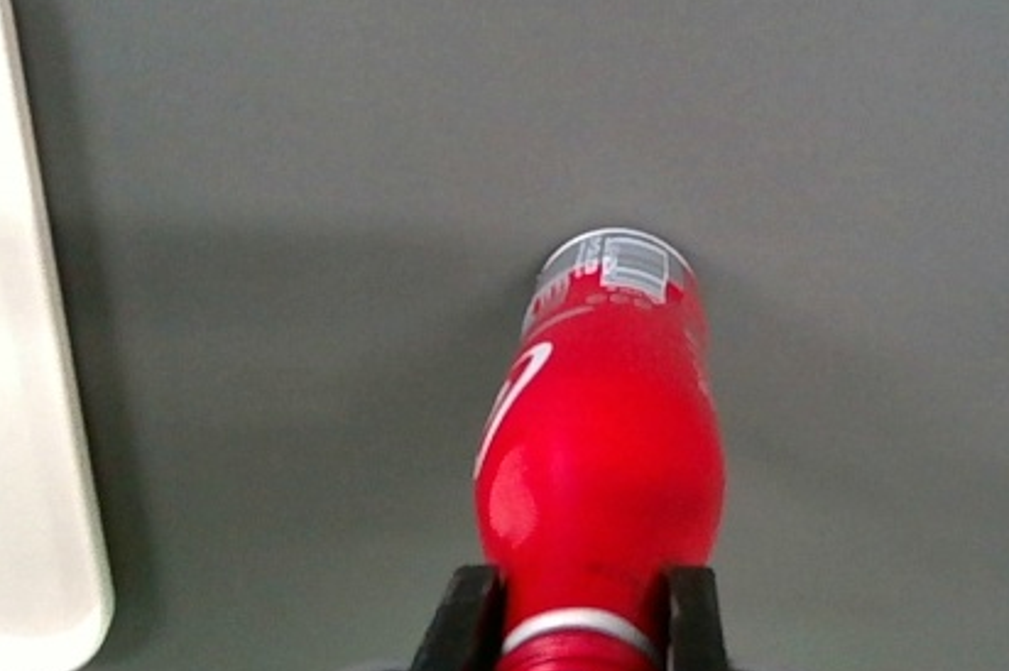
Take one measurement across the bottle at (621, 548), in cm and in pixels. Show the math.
Physical span ~ 3.9 cm
Opposite edges: (486, 548), (708, 548)
Span in pixels = 708 - 486 = 222 px
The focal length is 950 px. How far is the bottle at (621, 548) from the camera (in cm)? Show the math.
Depth = focal length * physical span / span in pixels = 950 * 3.9 / 222 = 16.7 cm
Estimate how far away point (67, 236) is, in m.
0.285
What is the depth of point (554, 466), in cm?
16.4
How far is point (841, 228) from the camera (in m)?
0.288
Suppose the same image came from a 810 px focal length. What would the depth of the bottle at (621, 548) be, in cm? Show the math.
Depth = focal length * physical span / span in pixels = 810 * 3.9 / 222 = 14.2 cm
